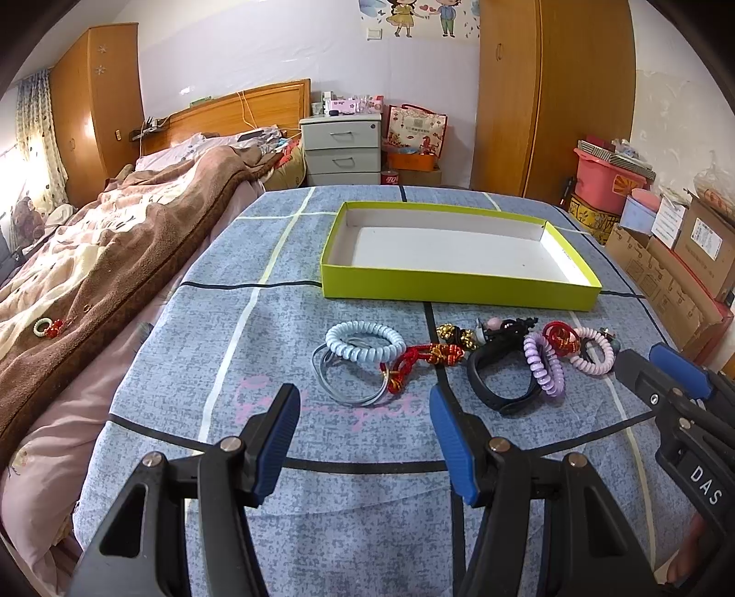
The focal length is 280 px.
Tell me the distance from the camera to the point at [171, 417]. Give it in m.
About 0.157 meters.
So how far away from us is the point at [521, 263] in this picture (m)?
About 0.286 meters.
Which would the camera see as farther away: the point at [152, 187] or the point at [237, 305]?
The point at [152, 187].
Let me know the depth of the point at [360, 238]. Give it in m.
About 0.325 meters.
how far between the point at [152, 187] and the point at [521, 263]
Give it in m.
About 1.470 meters.
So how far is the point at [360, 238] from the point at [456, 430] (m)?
About 0.275 meters.
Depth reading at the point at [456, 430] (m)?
About 0.085 meters.
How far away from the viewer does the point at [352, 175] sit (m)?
About 1.334 meters.
